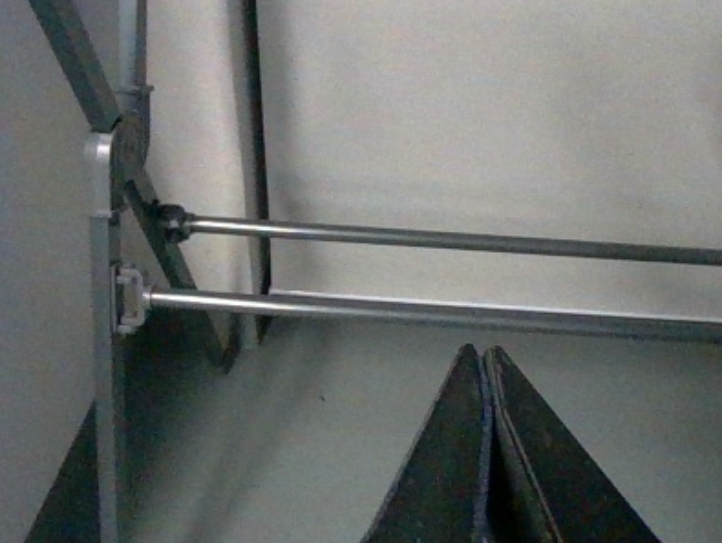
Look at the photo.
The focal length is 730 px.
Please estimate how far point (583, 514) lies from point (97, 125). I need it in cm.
I'd say 85.9 centimetres.
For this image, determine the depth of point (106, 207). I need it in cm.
Around 87.7 centimetres.
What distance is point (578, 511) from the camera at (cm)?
7.0 centimetres, roughly.
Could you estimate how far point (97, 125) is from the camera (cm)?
It's about 84.3 centimetres away.
